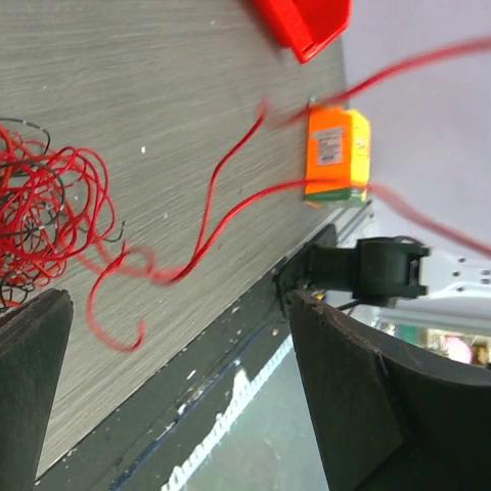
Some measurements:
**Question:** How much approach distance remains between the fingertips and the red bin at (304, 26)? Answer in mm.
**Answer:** The red bin at (304, 26) is 417 millimetres ahead.

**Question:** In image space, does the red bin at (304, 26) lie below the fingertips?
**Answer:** No.

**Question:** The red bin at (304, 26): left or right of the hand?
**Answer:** The answer is right.

